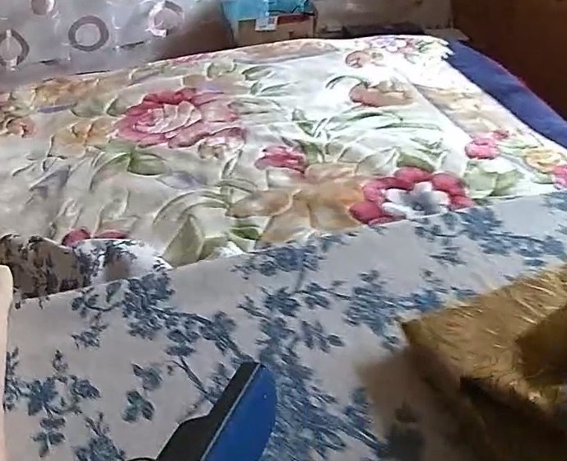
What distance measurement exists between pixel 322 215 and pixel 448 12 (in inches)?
68.08

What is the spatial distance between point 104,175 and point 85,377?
67.2cm

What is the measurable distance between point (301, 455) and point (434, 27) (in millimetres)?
2183

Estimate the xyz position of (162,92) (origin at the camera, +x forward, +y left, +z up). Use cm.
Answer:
(113.3, 29.2, 31.3)

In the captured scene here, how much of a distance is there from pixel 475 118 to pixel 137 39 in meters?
1.354

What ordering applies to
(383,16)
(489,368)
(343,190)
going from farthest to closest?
(383,16)
(343,190)
(489,368)

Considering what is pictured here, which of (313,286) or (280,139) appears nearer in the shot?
(313,286)

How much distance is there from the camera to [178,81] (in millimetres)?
1175

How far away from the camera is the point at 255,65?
1.226m

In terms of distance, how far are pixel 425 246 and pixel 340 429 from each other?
0.468 feet

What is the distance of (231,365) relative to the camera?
0.847ft

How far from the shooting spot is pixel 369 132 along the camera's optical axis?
944mm

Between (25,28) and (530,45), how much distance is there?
187.8cm

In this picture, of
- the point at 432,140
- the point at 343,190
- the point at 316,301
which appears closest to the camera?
the point at 316,301

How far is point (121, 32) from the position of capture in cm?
175.8

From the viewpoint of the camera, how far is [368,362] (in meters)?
0.255

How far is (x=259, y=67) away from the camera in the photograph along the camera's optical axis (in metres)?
1.209

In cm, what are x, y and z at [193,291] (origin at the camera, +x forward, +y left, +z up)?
(29.9, 5.4, -3.5)

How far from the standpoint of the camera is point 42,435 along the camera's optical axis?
227 millimetres

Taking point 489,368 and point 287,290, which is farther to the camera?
point 287,290

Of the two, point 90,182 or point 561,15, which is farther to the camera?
point 561,15

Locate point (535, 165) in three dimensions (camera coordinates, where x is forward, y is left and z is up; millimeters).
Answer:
(840, -453, 122)

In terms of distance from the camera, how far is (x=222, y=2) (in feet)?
5.852
